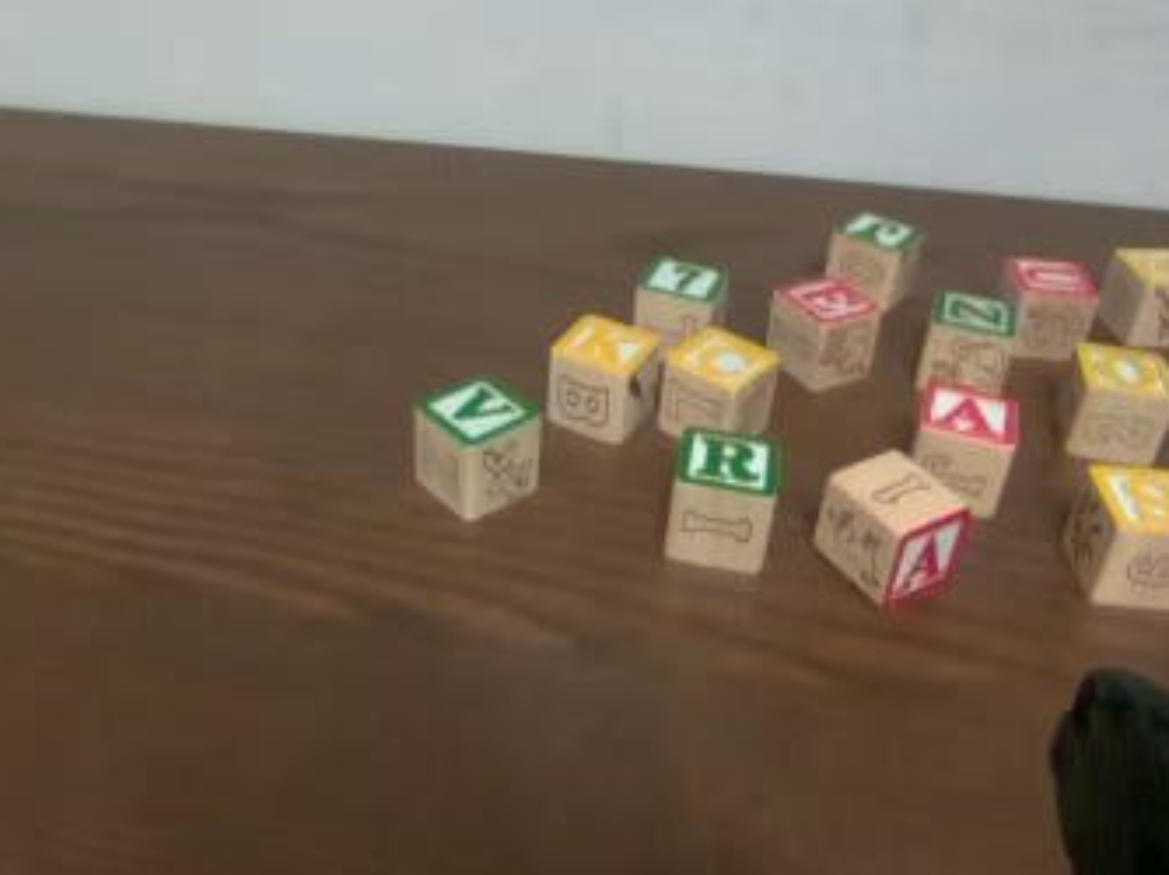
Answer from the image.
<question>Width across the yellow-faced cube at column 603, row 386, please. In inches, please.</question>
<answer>1.5 in</answer>
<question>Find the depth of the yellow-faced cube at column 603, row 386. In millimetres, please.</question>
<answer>390 mm</answer>
